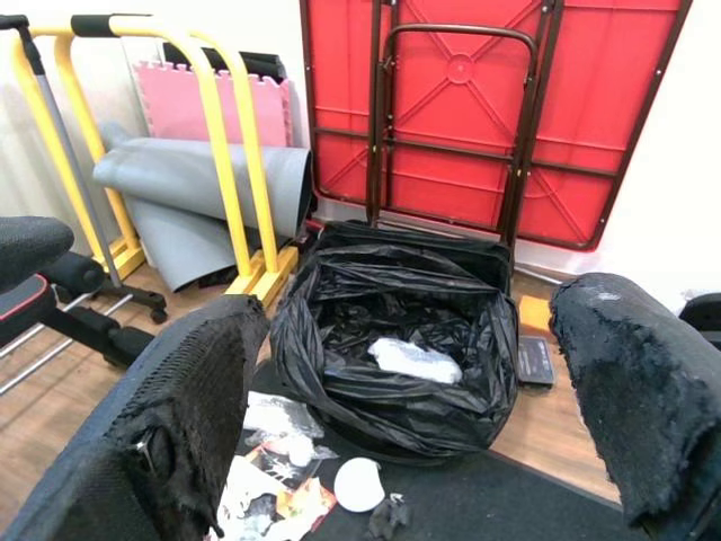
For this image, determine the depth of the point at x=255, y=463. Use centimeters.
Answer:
92.2 centimeters
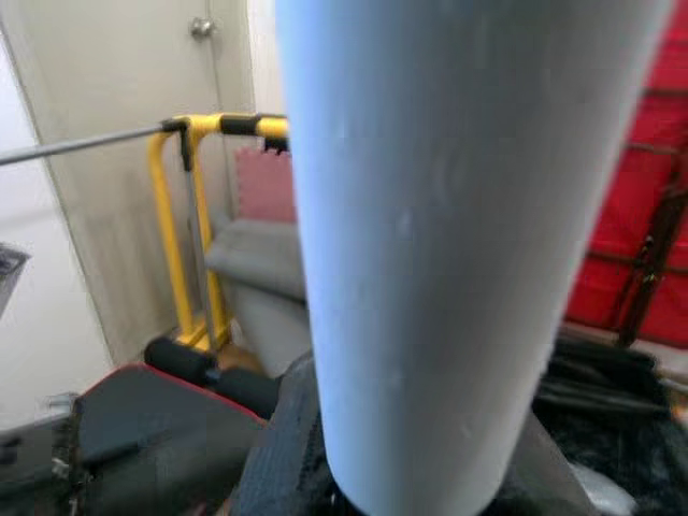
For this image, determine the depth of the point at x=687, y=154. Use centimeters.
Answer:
95.9 centimeters
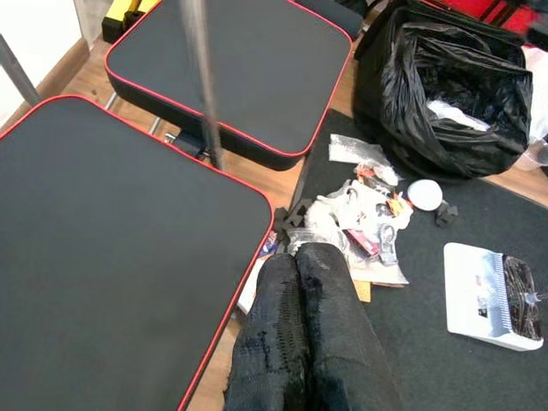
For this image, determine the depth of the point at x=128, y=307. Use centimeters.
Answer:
29.7 centimeters
